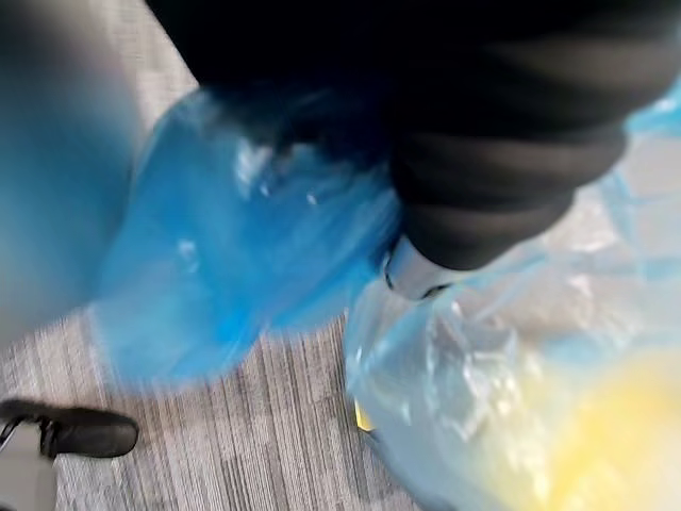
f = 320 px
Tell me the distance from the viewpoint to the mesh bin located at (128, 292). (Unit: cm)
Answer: I can't spot any mesh bin.
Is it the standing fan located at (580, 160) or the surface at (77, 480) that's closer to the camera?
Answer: This image doesn't seem to have a standing fan in it.
Tell me the distance between the surface at (591, 181) and the bag located at (256, 244). (Unit: cm)
Answer: 7.4 cm.
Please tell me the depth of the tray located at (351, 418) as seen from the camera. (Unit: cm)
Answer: The camera can't see the tray from here.
